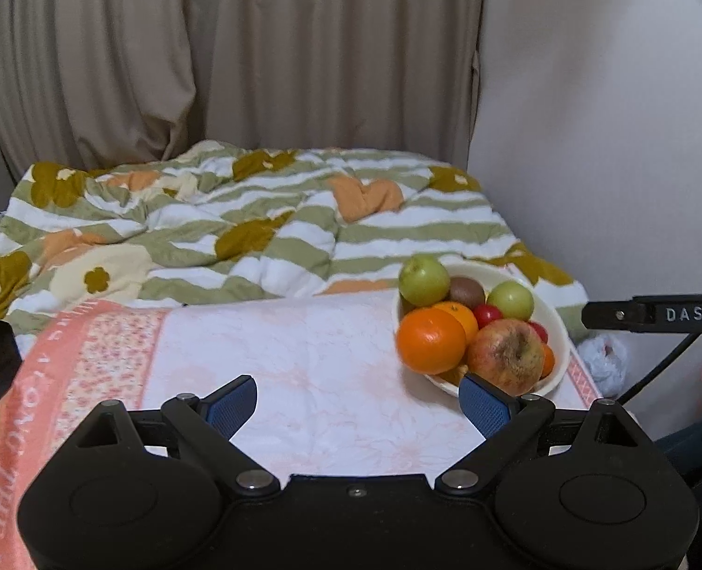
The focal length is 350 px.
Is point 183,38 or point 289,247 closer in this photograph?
point 289,247

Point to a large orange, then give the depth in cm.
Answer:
[431, 342], 26.8 cm

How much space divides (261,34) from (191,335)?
121.3cm

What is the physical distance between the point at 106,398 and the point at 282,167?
98.7 cm

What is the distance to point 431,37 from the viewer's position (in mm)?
1092

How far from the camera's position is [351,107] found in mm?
1285

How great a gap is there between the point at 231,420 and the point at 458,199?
0.978m

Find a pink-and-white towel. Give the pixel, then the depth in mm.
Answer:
[289, 349], 342 mm

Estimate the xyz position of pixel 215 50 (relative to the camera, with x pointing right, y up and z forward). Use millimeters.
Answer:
(-496, 863, 988)

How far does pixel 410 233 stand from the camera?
2.803ft

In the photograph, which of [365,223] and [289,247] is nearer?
[289,247]

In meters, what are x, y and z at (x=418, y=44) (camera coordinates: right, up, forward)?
(0.259, 0.959, 1.123)

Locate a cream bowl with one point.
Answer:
(558, 344)

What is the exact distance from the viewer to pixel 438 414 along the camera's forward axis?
293 millimetres

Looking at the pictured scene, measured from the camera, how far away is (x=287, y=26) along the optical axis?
101.1cm

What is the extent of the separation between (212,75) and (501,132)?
1.080 m

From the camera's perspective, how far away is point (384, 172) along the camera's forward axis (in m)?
1.087

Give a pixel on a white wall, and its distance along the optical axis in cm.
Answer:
(615, 139), 59.8 cm

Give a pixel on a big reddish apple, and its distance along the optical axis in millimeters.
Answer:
(506, 356), 261 millimeters

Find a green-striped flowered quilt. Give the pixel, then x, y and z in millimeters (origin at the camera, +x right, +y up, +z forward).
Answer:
(266, 218), at (-216, 170, 861)

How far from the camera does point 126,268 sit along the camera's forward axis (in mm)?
670

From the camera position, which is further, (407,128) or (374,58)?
(407,128)

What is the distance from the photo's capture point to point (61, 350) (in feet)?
0.990
